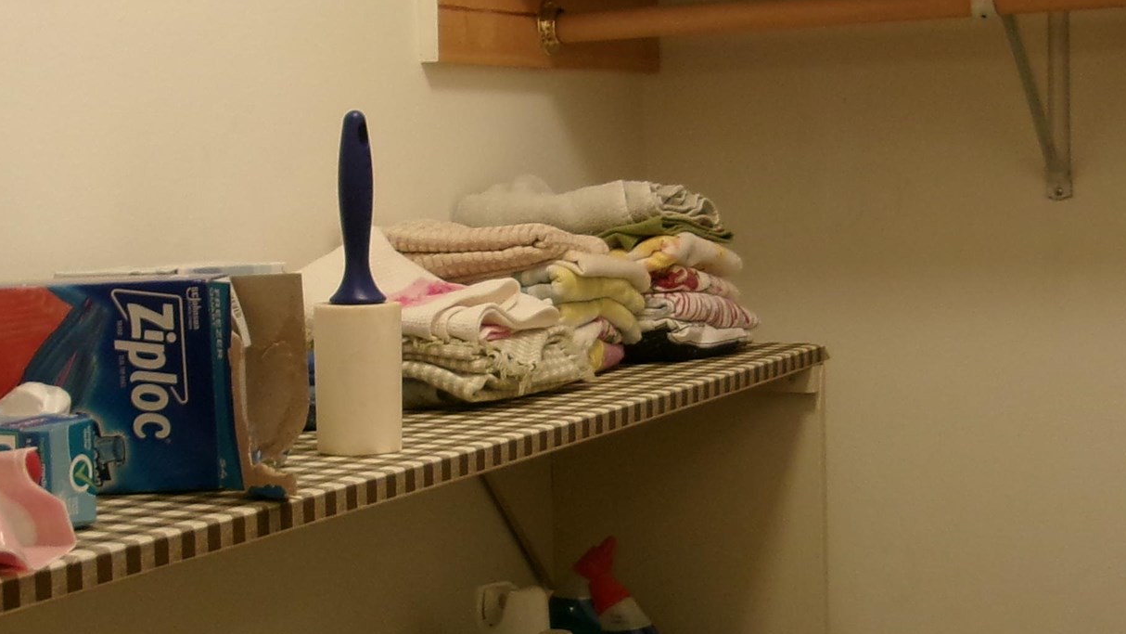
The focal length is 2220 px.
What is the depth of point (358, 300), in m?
1.478
